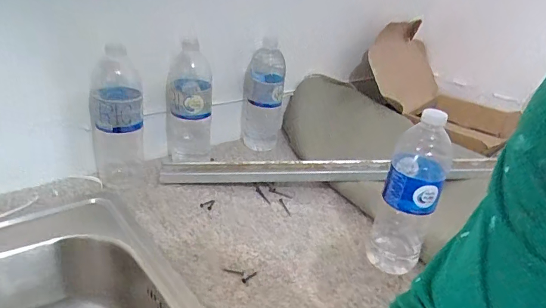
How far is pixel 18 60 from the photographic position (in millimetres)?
625

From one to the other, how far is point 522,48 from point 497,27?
9.5 centimetres

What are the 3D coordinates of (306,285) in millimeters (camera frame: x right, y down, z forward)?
(48, 187, 571)

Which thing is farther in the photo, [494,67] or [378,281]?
[494,67]

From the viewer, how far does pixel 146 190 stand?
0.73m

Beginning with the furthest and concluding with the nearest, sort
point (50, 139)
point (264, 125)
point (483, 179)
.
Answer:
1. point (264, 125)
2. point (483, 179)
3. point (50, 139)

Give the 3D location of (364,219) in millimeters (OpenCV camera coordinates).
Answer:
(167, 119, 733)

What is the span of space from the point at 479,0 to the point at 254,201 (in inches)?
37.90

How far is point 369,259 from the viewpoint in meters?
0.65

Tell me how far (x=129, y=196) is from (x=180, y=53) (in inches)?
10.98

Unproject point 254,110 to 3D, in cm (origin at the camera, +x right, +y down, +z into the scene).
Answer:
(-4.3, -9.8, 90.9)

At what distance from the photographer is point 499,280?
0.27 metres

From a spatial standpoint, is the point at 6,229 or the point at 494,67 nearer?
the point at 6,229

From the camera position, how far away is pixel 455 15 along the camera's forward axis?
119.0 centimetres

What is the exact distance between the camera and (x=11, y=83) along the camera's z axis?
662 mm

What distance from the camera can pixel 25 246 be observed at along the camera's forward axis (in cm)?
58.3

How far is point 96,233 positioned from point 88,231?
0.01m

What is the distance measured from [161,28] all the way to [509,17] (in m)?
1.08

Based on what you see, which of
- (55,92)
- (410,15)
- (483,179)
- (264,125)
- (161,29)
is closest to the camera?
(161,29)

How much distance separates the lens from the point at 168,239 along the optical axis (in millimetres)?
627

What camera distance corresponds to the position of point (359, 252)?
0.65 metres

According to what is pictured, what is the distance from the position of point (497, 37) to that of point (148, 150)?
41.98 inches

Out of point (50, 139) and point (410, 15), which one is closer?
point (50, 139)
